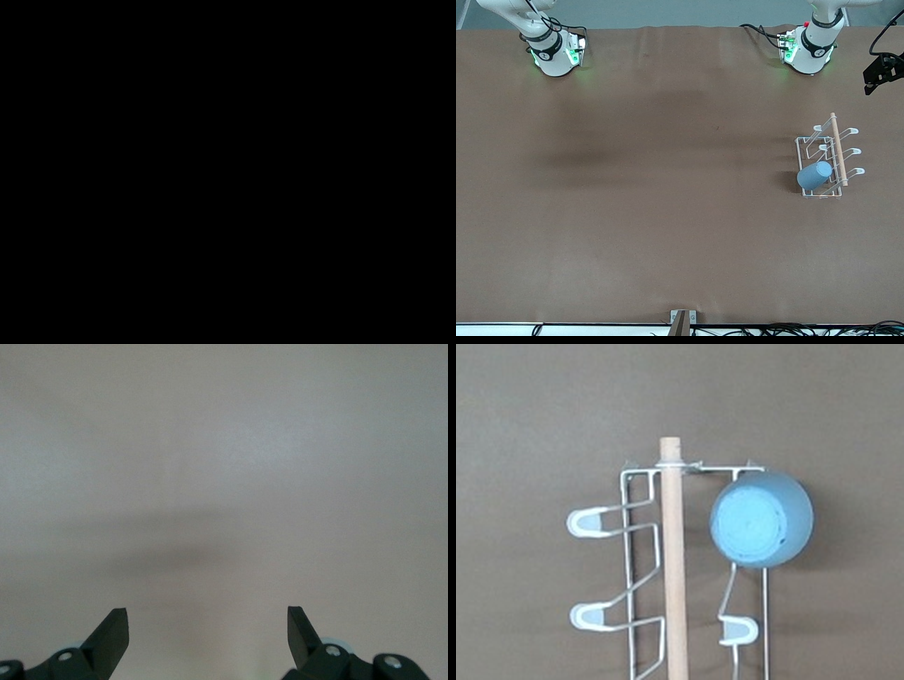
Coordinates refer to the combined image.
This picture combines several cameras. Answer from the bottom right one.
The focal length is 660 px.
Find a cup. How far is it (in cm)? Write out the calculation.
Position in the image: (761, 521)
Endpoints: (761, 474), (761, 569)
Apparent span = 569 - 474 = 95 px
Real span ≈ 6.7 cm
Depth = focal length * real span / apparent span = 660 * 6.7 / 95 = 46.5 cm
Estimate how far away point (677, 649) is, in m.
0.45
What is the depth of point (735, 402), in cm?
59.4
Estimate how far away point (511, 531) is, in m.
0.62
